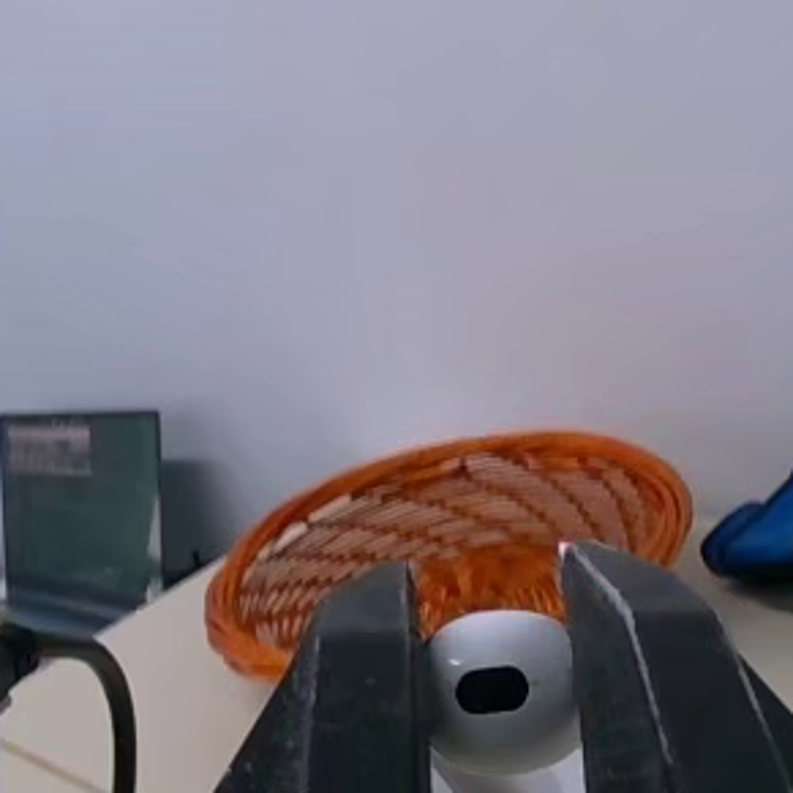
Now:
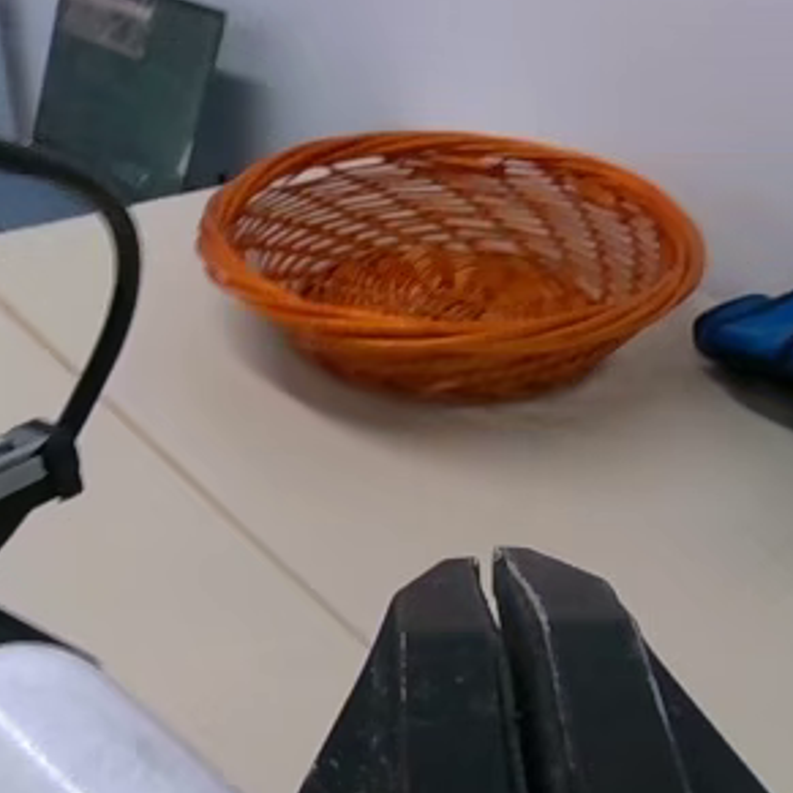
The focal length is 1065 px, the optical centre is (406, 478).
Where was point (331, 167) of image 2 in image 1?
[307, 521]
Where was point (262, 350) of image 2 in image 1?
hidden
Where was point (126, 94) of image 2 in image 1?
[85, 509]
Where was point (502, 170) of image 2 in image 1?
[464, 469]
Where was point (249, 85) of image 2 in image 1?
[197, 466]
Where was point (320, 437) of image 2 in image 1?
hidden
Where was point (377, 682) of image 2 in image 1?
on the gripper
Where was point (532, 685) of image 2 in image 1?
on the gripper
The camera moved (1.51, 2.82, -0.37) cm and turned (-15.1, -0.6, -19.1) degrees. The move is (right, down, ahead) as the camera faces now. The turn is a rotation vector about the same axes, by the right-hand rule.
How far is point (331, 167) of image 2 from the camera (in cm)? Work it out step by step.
In image 1: (307, 521)
Lens distortion: small
Corrected for the turn = (307, 521) rotated by (15.1, 0.6, 19.1) degrees = (354, 207)
Parallax in y = 207 - 167 = 40 px
Pixels from centre = 207 - 478 = -271 px
Depth = (focal length × move down - pixels from centre × move ahead) / parallax = (1065 × 2.82 - (-271) × (-0.37)) / 40 = (3003.3 - 100.27) / 40 = 2903.03 / 40 = 72.6 cm
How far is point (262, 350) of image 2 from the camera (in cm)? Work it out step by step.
In image 1: hidden, so can't triangulate
Depth ≈ 62.7 cm
